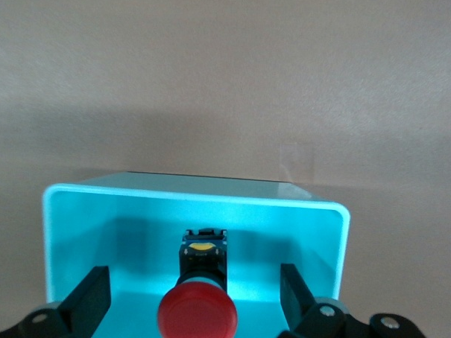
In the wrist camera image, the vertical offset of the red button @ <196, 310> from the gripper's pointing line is 0.5 centimetres down.
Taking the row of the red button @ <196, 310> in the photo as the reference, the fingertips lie above it.
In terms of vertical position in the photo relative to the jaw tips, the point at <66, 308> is further down.
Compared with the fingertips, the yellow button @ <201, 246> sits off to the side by 0.3 centimetres to the right.
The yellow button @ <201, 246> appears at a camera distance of 16.6 centimetres.
